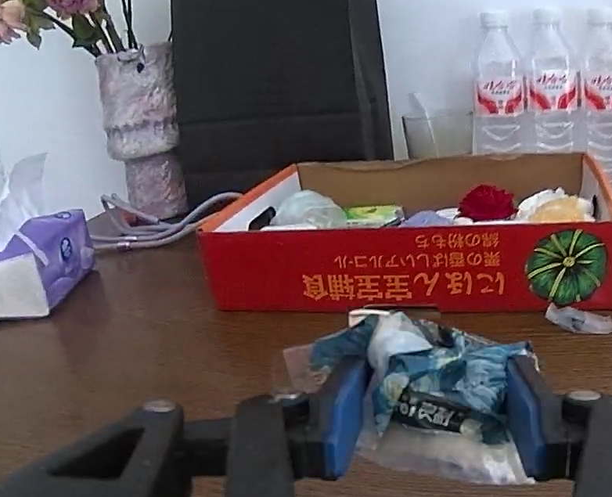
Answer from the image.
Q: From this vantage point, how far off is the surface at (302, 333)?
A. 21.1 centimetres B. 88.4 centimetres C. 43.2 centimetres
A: C
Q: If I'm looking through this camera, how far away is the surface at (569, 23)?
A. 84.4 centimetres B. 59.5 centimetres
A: B
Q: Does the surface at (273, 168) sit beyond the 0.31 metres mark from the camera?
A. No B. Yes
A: B
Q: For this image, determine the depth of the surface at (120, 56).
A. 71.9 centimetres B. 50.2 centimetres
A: A
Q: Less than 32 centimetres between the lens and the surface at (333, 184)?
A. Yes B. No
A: B
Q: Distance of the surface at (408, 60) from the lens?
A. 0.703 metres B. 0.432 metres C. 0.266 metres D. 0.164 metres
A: A
